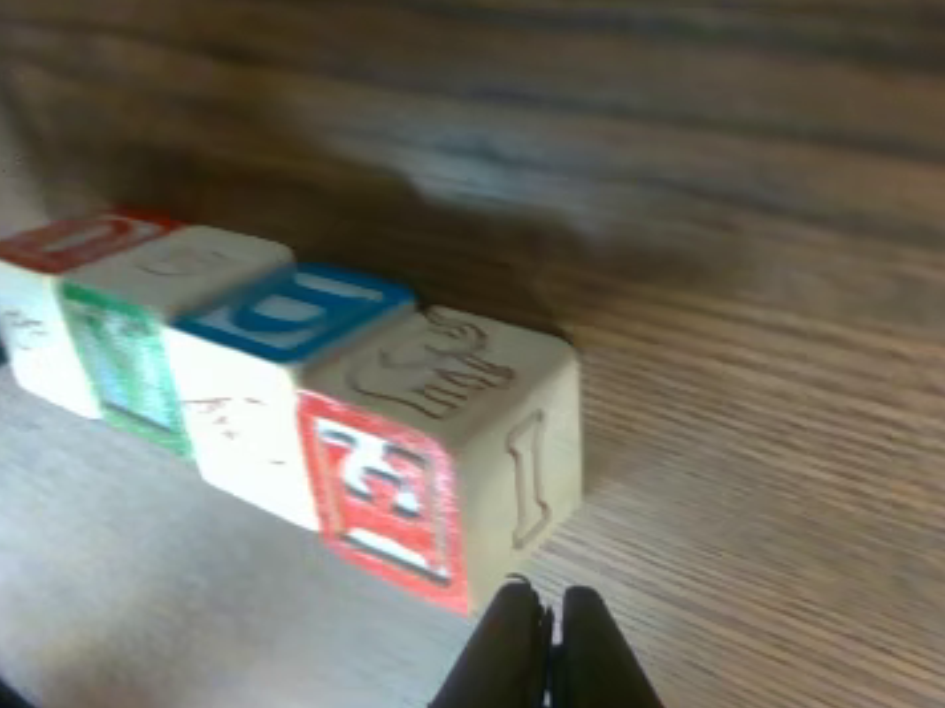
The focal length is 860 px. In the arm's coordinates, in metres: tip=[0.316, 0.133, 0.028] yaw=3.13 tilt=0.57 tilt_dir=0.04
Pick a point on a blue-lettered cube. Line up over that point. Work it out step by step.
Blue-lettered cube: pixel (306, 314)
Where the gripper would land: (689, 457)
Offset right in the image ≈ -0.056 m
Offset up in the image ≈ 0.014 m
Image right, in the arm's axes = (cos(yaw), sin(yaw)) = (cos(3.13), sin(3.13)) = (-1.000, 0.012)
Image up, in the arm's axes = (-sin(yaw), cos(yaw)) = (-0.012, -1.000)
Move = offset right × image right + offset up × image up = -0.056 × (-1.000, 0.012) + 0.014 × (-0.012, -1.000) = (0.056, -0.015) m
Target = tip + move = (0.316, 0.133) + (0.056, -0.015) = (0.372, 0.118) m
Distance to move = √(0.056² + (-0.015)²) = 0.058 m
Lined up before moving (within 0.02 m)? 0.058 ≥ 0.02, so no
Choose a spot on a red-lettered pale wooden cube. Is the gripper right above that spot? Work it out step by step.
Red-lettered pale wooden cube: pixel (441, 409)
Where the gripper would land: (689, 457)
Offset right in the image ≈ -0.023 m
Offset up in the image ≈ 0.014 m
Image right, in the arm's axes = (cos(yaw), sin(yaw)) = (cos(3.13), sin(3.13)) = (-1.000, 0.012)
Image up, in the arm's axes = (-sin(yaw), cos(yaw)) = (-0.012, -1.000)
Move = offset right × image right + offset up × image up = -0.023 × (-1.000, 0.012) + 0.014 × (-0.012, -1.000) = (0.023, -0.014) m
Target = tip + move = (0.316, 0.133) + (0.023, -0.014) = (0.339, 0.119) m
Distance to move = √(0.023² + (-0.014)²) = 0.027 m
Lined up (within 0.02 m)? 0.027 ≥ 0.02, so no
